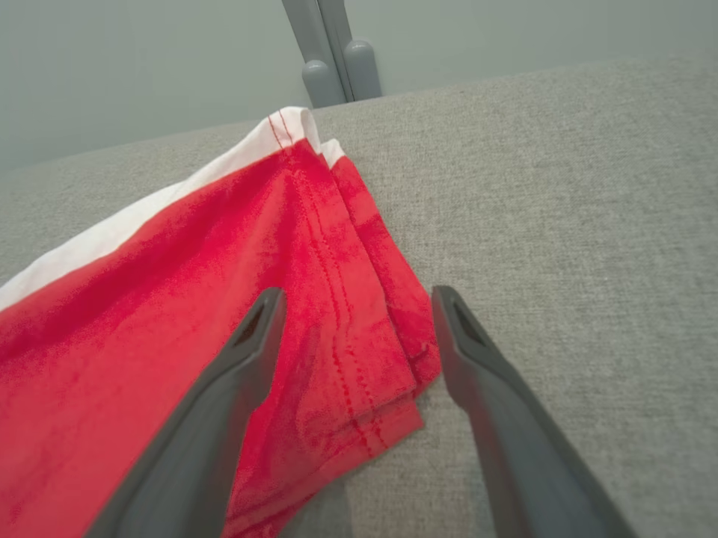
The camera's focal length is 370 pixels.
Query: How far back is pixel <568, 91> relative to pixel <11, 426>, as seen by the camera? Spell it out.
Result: Fifty-one millimetres
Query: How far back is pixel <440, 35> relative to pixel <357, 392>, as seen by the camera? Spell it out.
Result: Three hundred forty-two millimetres
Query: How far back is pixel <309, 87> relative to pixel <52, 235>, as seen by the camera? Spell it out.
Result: Three hundred millimetres
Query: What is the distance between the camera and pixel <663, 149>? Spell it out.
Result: One hundred forty-four millimetres
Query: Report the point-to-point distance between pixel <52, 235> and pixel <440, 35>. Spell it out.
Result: Four hundred sixty-two millimetres
